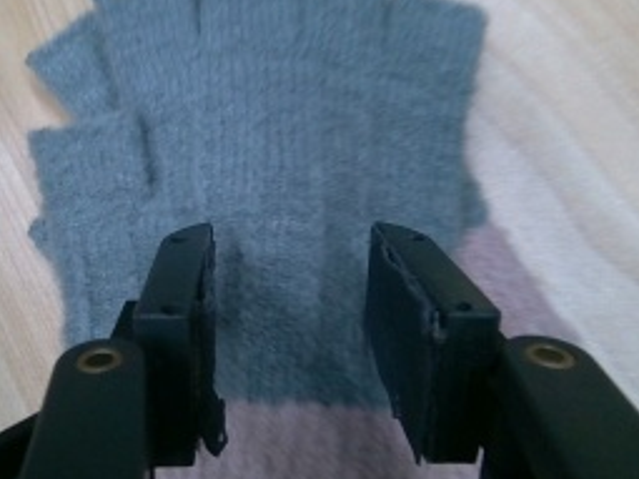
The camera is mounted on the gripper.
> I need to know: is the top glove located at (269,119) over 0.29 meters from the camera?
no
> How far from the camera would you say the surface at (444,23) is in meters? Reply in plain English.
From where the picture was taken, the surface at (444,23) is about 0.131 meters away.
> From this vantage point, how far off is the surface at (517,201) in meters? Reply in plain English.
The camera is separated from the surface at (517,201) by 0.147 meters.
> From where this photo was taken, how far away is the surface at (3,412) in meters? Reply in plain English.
Seen from the camera, the surface at (3,412) lies at a depth of 0.132 meters.
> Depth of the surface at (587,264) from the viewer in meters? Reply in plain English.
By my estimate, the surface at (587,264) is 0.146 meters from the camera.
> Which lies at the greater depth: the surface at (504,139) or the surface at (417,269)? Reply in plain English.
Seen from the camera, of the surface at (504,139) and the surface at (417,269) the further one is the surface at (504,139).
